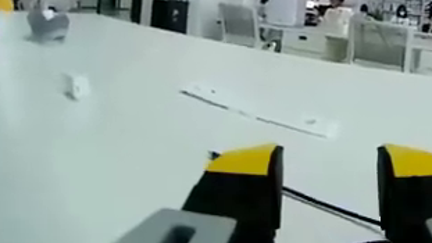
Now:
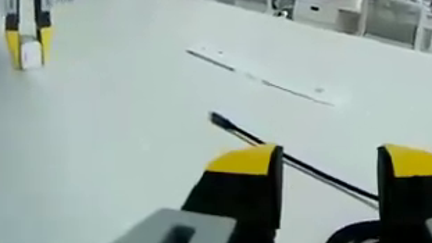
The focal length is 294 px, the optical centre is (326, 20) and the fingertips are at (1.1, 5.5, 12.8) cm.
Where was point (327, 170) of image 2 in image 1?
[323, 198]
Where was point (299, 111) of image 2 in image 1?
[292, 144]
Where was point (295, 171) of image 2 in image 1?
[292, 201]
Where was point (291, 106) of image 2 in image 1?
[284, 139]
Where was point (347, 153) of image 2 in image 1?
[343, 181]
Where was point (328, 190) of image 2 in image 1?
[326, 217]
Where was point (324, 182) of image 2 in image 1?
[321, 209]
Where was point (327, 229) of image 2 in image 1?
out of view
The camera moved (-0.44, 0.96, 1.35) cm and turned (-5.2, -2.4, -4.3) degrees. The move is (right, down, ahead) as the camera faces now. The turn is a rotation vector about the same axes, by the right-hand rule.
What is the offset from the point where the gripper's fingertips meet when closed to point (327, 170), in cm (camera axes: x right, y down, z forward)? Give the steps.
In image 1: (323, 198)
Lens distortion: too large to triangulate
Depth ~ 24.4 cm
Right of the camera ~ 0.0 cm
Down from the camera ~ 13.6 cm
From the fingertips = (right, down, depth) - fingertips = (0.0, 13.6, 24.4) - (1.1, 5.5, 12.8) = (-1.1, 8.1, 11.6) cm
Between the fingers? no
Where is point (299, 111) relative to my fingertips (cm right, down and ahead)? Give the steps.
In image 1: (292, 144)
Lens distortion: too large to triangulate
Depth ~ 36.0 cm
Right of the camera ~ -3.5 cm
Down from the camera ~ 11.6 cm
From the fingertips = (right, down, depth) - fingertips = (-3.5, 11.6, 36.0) - (1.1, 5.5, 12.8) = (-4.6, 6.1, 23.2) cm
Between the fingers? no
